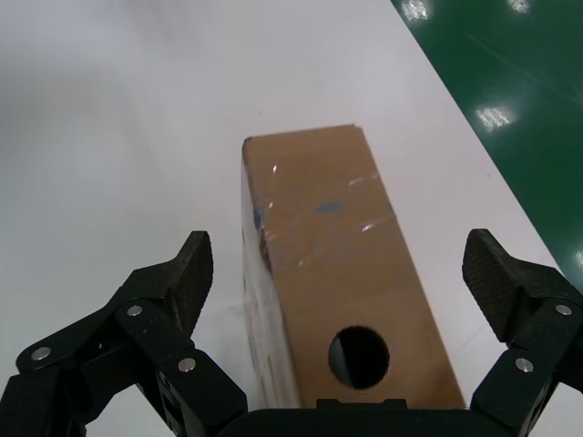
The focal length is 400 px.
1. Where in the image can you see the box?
[342, 274]
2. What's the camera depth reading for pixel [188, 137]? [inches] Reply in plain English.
Along the camera's viewing axis, pixel [188, 137] is 16.2 inches out.
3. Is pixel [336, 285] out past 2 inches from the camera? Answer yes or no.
yes
